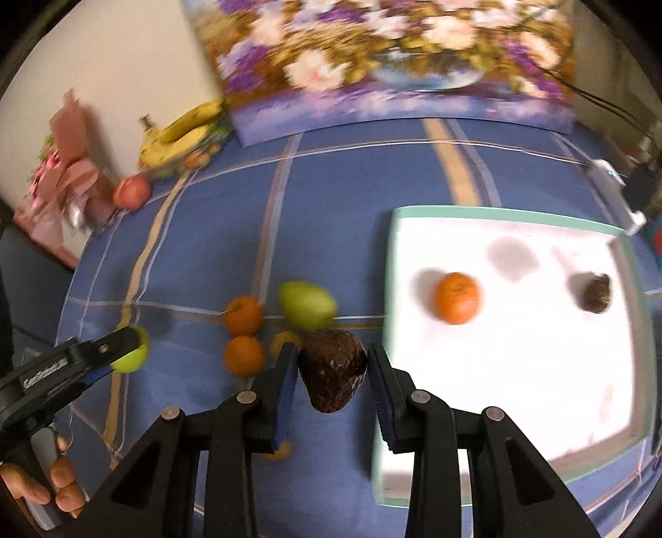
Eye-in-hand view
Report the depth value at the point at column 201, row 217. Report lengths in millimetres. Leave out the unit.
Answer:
306
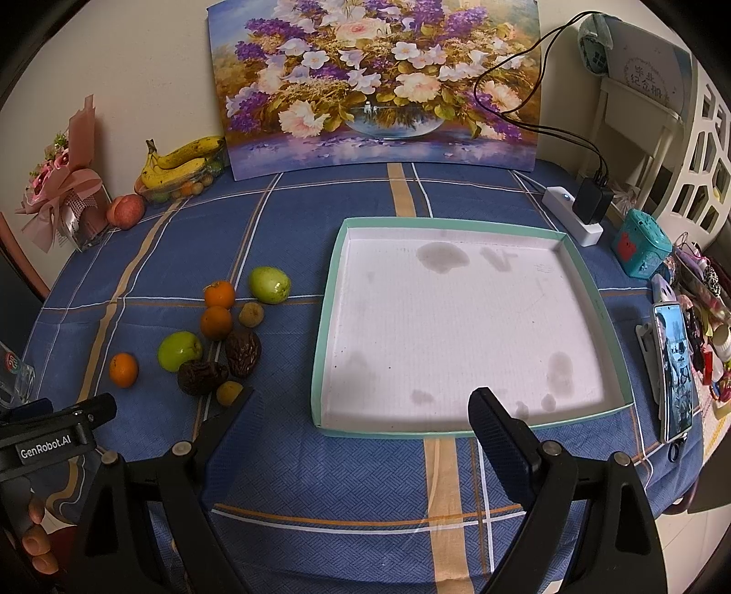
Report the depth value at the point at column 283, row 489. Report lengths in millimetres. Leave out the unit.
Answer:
176
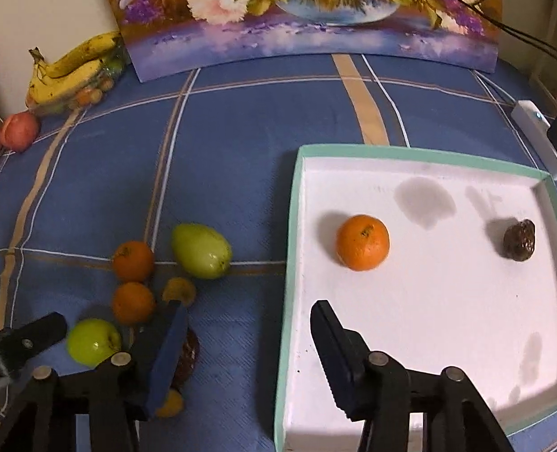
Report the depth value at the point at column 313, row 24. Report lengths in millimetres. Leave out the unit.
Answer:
290
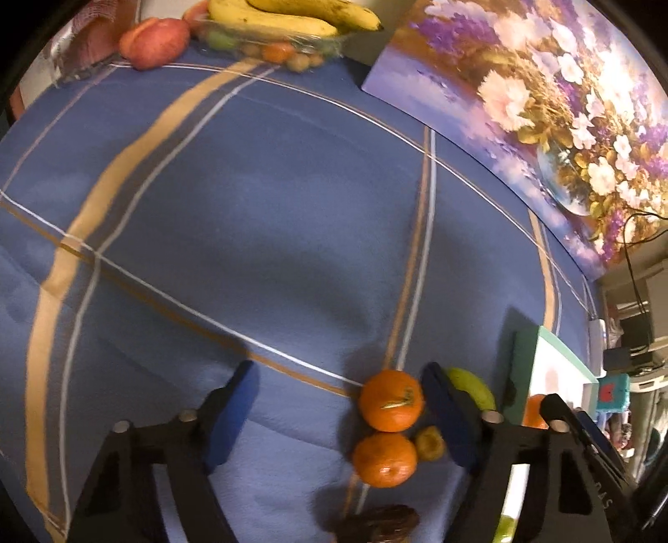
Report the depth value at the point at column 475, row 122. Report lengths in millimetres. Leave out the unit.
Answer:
220
